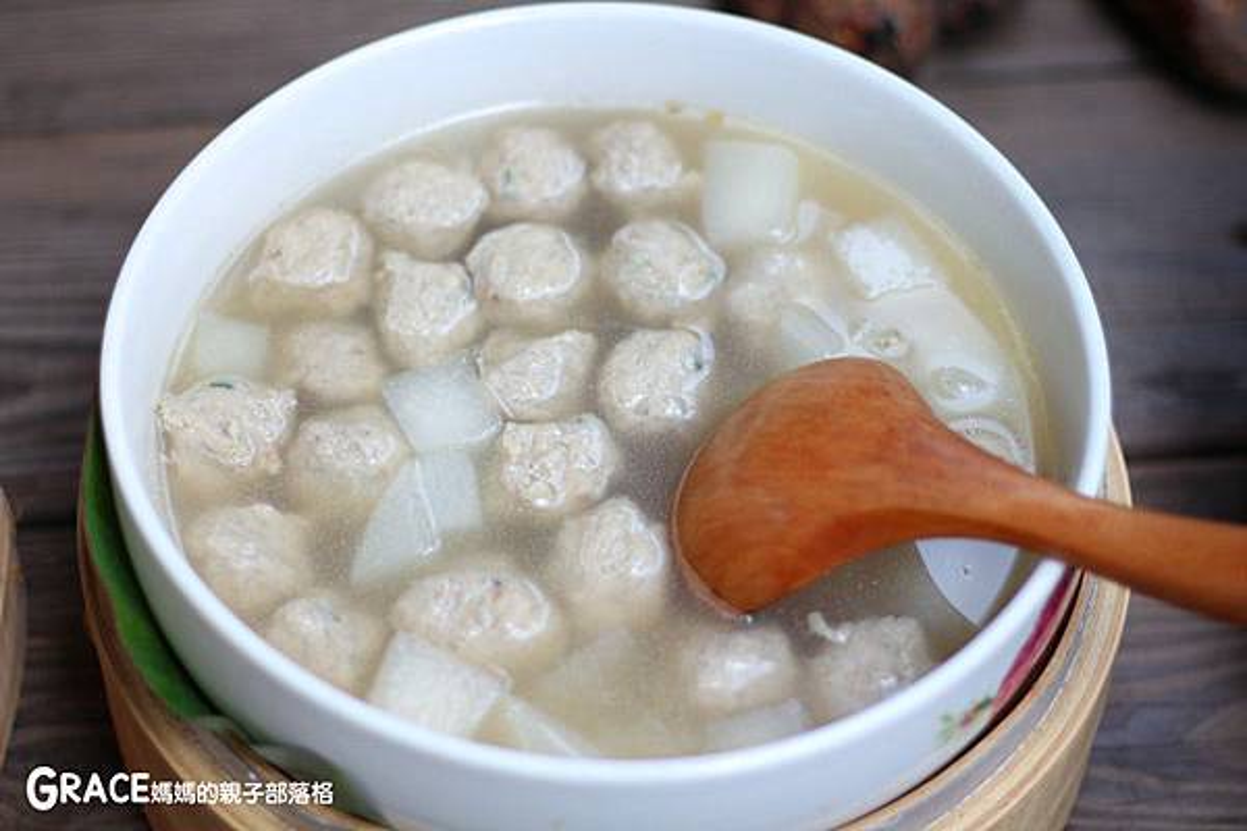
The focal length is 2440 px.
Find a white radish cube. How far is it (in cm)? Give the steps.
Location: (435, 686)
Edge pixels: (377, 669), (493, 705)
Size in pixels = √((493 − 377)² + (705 − 669)²) = 121 px
Real size ≈ 2.5 cm
Depth = focal length × real size / size in pixels = 2440 × 2.5 / 121 = 50.4 cm
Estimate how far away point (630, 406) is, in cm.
56.2
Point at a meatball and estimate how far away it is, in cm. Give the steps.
Location: (483, 615)
Edge pixels: (400, 597), (564, 634)
Size in pixels = √((564 − 400)² + (634 − 597)²) = 168 px
Real size ≈ 3.6 cm
Depth = focal length × real size / size in pixels = 2440 × 3.6 / 168 = 52.3 cm
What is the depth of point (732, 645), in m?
0.517
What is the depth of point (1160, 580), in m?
0.462
